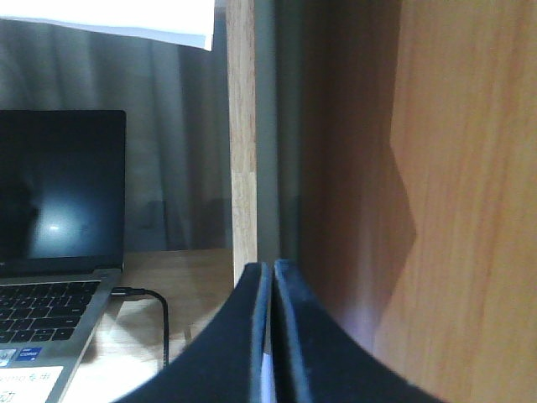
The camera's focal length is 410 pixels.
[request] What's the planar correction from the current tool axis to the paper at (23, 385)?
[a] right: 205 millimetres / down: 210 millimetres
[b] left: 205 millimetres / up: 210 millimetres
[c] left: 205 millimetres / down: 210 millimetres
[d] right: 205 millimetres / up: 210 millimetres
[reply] c
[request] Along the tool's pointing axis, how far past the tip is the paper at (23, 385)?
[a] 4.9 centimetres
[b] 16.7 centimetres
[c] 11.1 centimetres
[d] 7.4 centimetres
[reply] b
